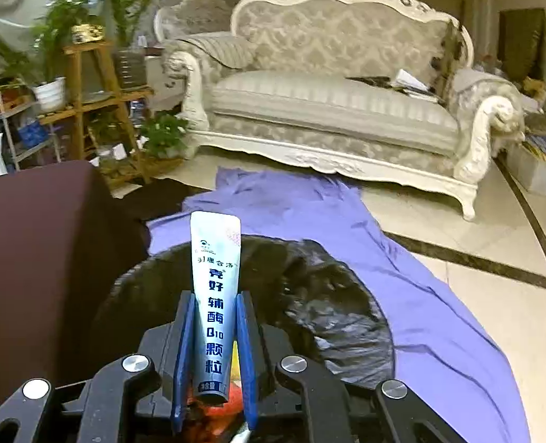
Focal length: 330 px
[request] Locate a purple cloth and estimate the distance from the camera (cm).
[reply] x=427, y=304, 100 cm
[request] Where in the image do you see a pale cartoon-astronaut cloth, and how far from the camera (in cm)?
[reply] I don't see a pale cartoon-astronaut cloth.
